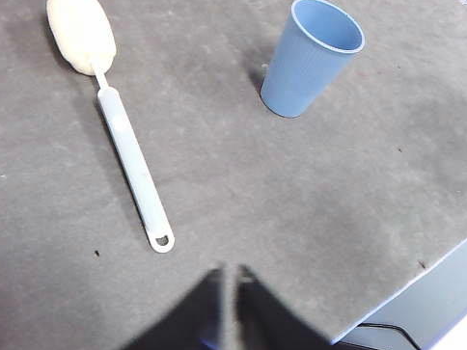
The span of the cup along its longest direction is 127 mm.
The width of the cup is 72 mm.
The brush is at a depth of 376 mm.
